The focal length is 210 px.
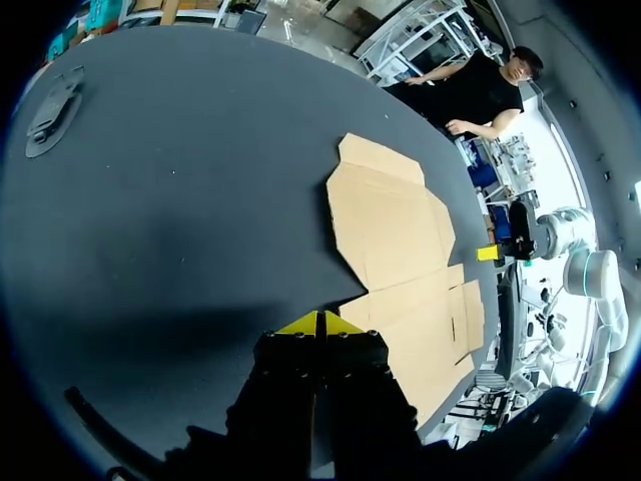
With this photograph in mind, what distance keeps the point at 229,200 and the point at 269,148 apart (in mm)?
64

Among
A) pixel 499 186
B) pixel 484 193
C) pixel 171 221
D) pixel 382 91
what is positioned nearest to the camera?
pixel 171 221

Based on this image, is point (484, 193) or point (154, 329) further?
point (484, 193)

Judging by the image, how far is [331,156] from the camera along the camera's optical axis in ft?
0.699

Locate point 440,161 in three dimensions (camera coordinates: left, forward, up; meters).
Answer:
(-0.280, 0.426, 0.175)

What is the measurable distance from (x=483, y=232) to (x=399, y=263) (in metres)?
0.506

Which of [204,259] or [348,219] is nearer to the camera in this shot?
[204,259]

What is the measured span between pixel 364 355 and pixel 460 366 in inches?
13.37

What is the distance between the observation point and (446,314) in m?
0.267

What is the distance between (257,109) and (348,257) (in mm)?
168

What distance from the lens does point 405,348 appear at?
199 millimetres

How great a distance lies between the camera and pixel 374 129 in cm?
28.5

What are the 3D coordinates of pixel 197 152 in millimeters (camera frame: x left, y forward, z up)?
(97, 136, 65)

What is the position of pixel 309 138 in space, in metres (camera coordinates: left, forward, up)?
(0.013, 0.205, 0.101)

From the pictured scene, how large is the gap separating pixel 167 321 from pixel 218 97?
19.8cm

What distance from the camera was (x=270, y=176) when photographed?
0.550 ft

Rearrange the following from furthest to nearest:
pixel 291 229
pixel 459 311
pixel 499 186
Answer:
pixel 499 186
pixel 459 311
pixel 291 229

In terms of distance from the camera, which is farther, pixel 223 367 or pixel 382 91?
pixel 382 91

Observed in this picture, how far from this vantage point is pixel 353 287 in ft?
0.599

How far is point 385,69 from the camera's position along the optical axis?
2.106 m

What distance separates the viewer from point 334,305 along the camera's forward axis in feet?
0.548

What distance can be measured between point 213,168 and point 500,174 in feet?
14.654

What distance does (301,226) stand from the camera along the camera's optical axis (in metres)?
0.171
